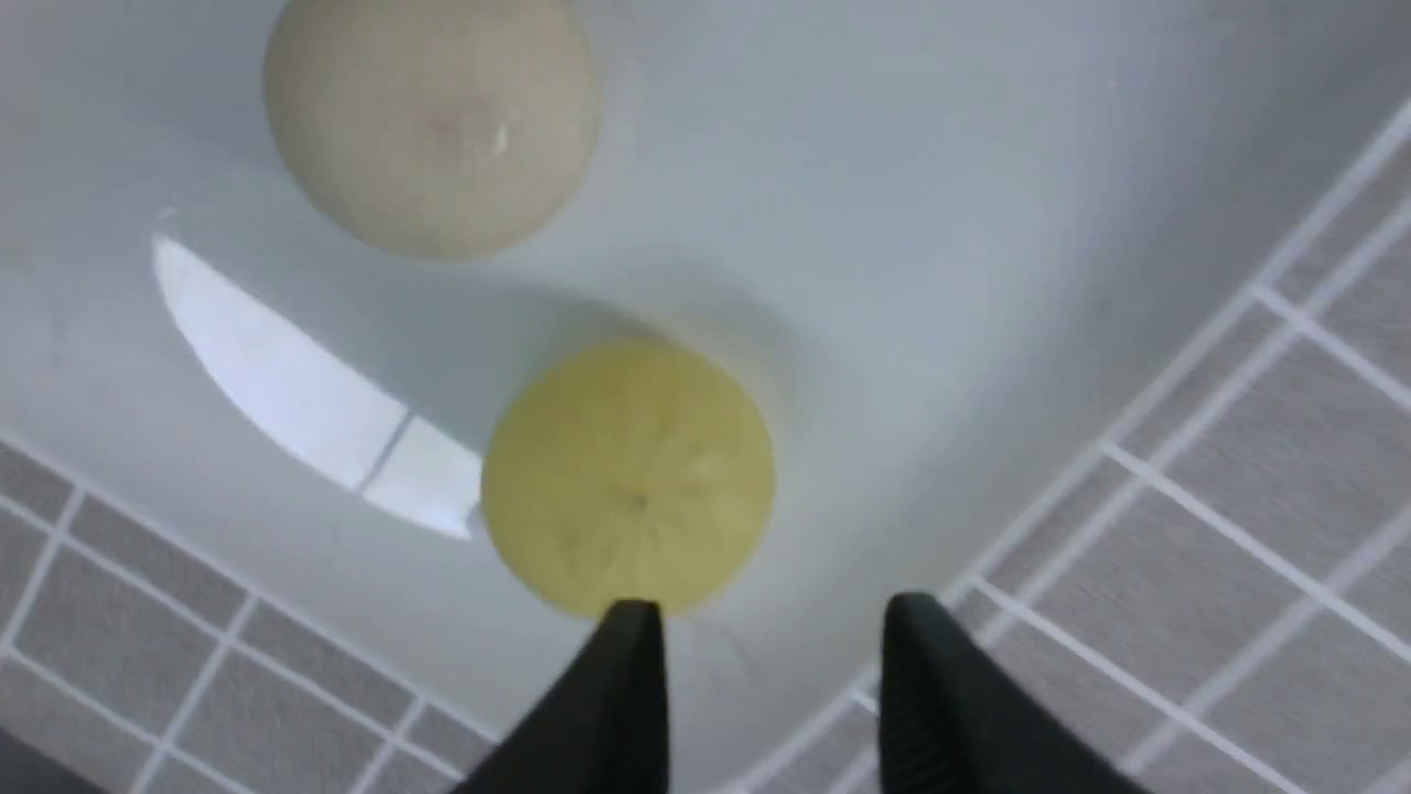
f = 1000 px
The breadth of the yellow bun at column 629, row 461 is about 54 mm.
The yellow bun at column 629, row 461 has a depth from the camera of 174 mm.
